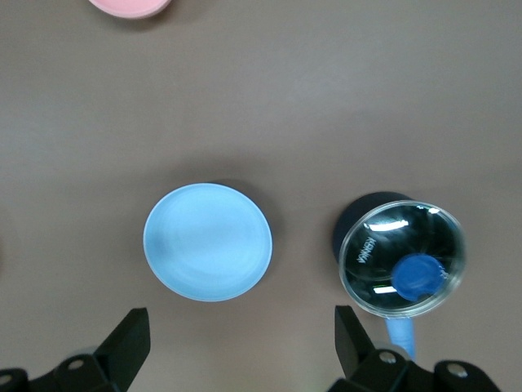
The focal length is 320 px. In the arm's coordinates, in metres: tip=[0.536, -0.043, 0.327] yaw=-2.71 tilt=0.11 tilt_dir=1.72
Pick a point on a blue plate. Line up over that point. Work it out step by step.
Blue plate: at (207, 237)
Going straight down, the gripper lands at: (260, 187)
Error right in the picture ~ -0.086 m
Error up in the picture ~ -0.079 m
Picture right, in the arm's axes = (cos(yaw), sin(yaw)) = (cos(-2.71), sin(-2.71)) = (-0.908, -0.418)
Picture up, in the arm's axes = (-sin(yaw), cos(yaw)) = (0.418, -0.908)
Move = error right * picture right + error up * picture up = -0.086 * (-0.908, -0.418) + (-0.079) * (0.418, -0.908) = (0.045, 0.108) m
Goal = tip + move = (0.536, -0.043) + (0.045, 0.108) = (0.581, 0.065) m
Length of the move = sqrt(0.045**2 + 0.108**2) = 0.117 m
Already lined up (within 0.02 m)? 0.117 >= 0.02, so no
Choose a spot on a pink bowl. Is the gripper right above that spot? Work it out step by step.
Pink bowl: at (129, 12)
Going straight down, the gripper lands at: (260, 187)
Error right in the picture ~ -0.174 m
Error up in the picture ~ 0.246 m
Picture right, in the arm's axes = (cos(yaw), sin(yaw)) = (cos(-2.71), sin(-2.71)) = (-0.908, -0.418)
Picture up, in the arm's axes = (-sin(yaw), cos(yaw)) = (0.418, -0.908)
Move = error right * picture right + error up * picture up = -0.174 * (-0.908, -0.418) + 0.246 * (0.418, -0.908) = (0.261, -0.151) m
Goal = tip + move = (0.536, -0.043) + (0.261, -0.151) = (0.797, -0.194) m
Length of the move = sqrt(0.261**2 + (-0.151)**2) = 0.302 m
Lined up (within 0.02 m)? 0.302 >= 0.02, so no
